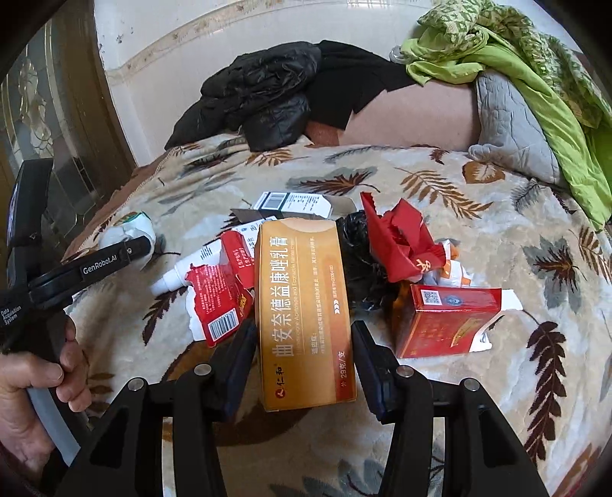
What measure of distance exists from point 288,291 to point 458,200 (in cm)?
31.6

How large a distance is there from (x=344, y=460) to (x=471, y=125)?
72.3 cm

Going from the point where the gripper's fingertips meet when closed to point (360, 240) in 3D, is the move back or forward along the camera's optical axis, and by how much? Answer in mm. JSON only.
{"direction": "forward", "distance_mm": 44}

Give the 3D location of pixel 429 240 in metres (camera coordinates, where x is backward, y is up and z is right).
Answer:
(-0.135, 0.015, 0.082)

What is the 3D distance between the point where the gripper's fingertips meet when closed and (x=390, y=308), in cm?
8.4

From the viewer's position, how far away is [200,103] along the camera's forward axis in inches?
22.16

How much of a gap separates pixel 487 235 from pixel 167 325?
381mm

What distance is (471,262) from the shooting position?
204 mm

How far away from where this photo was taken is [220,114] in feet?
1.694

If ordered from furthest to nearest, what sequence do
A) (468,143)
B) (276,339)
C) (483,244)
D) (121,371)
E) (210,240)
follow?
1. (468,143)
2. (210,240)
3. (483,244)
4. (121,371)
5. (276,339)

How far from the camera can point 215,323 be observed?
0.611ft

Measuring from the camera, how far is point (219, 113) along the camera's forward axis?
51.6 cm

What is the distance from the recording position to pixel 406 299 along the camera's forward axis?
0.455 feet

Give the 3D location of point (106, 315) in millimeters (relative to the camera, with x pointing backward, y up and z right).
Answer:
(-215, -65, -246)

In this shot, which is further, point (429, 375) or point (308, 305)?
point (429, 375)

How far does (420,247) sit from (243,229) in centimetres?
17.6

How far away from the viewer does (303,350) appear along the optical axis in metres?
0.102

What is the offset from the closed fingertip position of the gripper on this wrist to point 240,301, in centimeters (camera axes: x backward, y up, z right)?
(-5.1, 0.7, -5.0)

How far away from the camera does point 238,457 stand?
0.113 metres

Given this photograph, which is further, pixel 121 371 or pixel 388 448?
pixel 121 371

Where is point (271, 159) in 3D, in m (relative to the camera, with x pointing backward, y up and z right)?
(-0.461, 0.221, -0.065)

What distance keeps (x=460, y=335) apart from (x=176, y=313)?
251 mm

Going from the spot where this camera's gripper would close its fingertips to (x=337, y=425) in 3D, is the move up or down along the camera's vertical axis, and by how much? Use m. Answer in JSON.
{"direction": "down", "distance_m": 0.068}

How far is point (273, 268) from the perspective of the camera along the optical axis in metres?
0.117

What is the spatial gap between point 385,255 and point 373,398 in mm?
72

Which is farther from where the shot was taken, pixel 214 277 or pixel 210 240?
pixel 210 240

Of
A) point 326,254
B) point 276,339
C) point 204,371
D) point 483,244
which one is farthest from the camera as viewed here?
point 483,244
